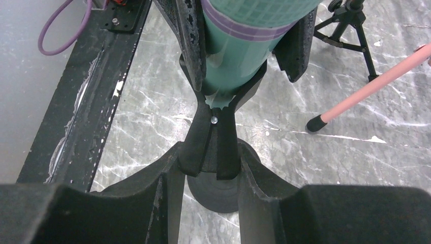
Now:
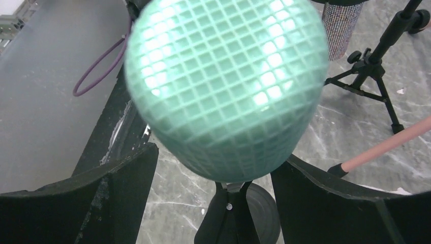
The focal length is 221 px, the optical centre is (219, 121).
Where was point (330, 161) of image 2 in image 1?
[309, 114]
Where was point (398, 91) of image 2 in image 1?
[375, 44]
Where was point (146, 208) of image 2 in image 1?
[121, 172]
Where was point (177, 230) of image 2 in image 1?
hidden
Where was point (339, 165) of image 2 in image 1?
[319, 116]
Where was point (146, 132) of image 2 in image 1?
[116, 94]
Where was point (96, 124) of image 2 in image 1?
[57, 87]
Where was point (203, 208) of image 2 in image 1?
hidden
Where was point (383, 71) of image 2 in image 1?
[364, 18]
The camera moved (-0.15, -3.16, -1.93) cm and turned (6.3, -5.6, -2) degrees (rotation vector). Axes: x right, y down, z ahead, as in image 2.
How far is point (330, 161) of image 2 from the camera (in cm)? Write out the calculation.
Match in image 1: (309, 114)
Lens distortion: small
Corrected for the turn = (309, 114) rotated by (-6.3, 5.6, 2) degrees = (335, 142)
Parallax in y = 142 − 161 = -19 px
Pixels from centre = 142 − 121 = 21 px
Depth = (focal length × move down − pixels from centre × move ahead) / parallax = (221 × (-3.16) − 21 × (-1.93)) / (-19) = (-698.36 − (-40.53)) / (-19) = -657.83 / (-19) = 34.6 cm
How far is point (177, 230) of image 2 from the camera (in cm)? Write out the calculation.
Match in image 1: hidden, so can't triangulate
Depth by eye ≈ 33.8 cm
